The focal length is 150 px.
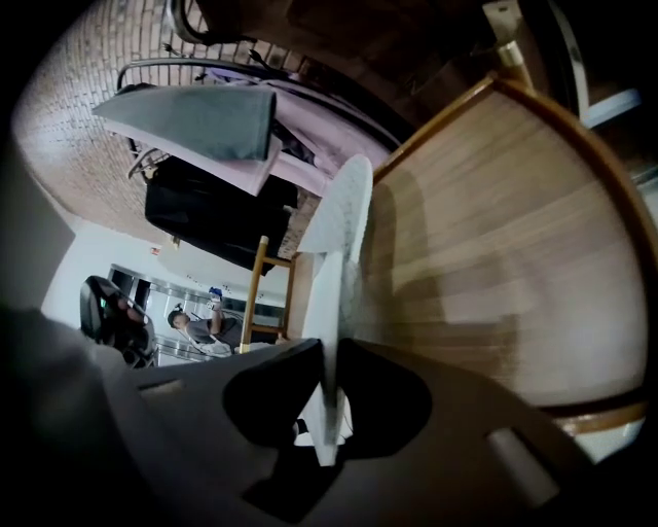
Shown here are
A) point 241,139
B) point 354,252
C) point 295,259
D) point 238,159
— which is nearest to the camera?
point 354,252

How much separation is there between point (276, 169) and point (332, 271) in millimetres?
422

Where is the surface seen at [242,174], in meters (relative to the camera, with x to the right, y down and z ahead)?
(-0.173, -0.173, 0.254)

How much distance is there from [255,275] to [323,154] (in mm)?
415

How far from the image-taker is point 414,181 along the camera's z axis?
0.14 meters

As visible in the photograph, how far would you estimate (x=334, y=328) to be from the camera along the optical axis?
0.10 metres

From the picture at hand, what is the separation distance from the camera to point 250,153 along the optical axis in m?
0.21

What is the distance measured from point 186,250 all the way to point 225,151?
167.3 cm

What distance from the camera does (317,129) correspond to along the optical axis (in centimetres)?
25.9

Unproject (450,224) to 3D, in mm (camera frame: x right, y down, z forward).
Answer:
(95, -31, 105)

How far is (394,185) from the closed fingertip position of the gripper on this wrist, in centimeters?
17.6

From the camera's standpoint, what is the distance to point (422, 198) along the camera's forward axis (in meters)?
0.13

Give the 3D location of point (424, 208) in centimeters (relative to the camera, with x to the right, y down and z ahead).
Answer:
(8.6, -5.1, 12.8)

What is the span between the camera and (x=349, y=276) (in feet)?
0.37

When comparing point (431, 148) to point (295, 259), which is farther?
point (295, 259)

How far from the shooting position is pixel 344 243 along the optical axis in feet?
0.39

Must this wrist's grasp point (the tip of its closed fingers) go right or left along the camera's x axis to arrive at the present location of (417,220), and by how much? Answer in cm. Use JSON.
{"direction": "right", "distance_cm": 8.8}

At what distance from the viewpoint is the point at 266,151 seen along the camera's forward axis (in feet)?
0.69

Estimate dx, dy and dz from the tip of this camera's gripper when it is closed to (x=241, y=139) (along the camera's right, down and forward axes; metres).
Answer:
(-0.135, -0.247, 0.079)

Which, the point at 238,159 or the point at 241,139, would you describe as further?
the point at 238,159

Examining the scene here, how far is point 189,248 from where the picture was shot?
126.7 centimetres

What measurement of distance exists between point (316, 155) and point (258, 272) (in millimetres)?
395

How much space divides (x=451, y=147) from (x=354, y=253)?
135 mm

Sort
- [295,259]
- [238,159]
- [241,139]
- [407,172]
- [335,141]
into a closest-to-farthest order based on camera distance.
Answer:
[407,172] → [241,139] → [238,159] → [335,141] → [295,259]

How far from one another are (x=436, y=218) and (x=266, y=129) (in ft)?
0.82
